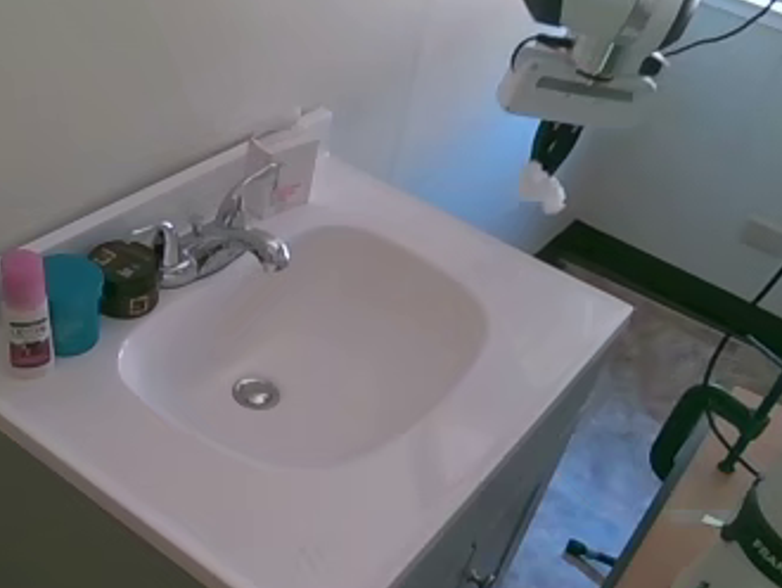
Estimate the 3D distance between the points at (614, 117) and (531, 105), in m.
0.119
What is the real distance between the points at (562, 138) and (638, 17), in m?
0.229
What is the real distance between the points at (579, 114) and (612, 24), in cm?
18.7
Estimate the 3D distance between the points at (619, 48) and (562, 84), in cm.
7.5
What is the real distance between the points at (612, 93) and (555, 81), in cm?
8.3
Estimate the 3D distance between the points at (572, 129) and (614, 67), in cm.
9.9
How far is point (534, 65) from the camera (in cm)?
109.1
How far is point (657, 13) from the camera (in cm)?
95.2
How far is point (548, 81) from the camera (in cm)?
111.3
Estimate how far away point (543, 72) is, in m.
1.100
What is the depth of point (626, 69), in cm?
109.7
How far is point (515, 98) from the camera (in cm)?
111.6
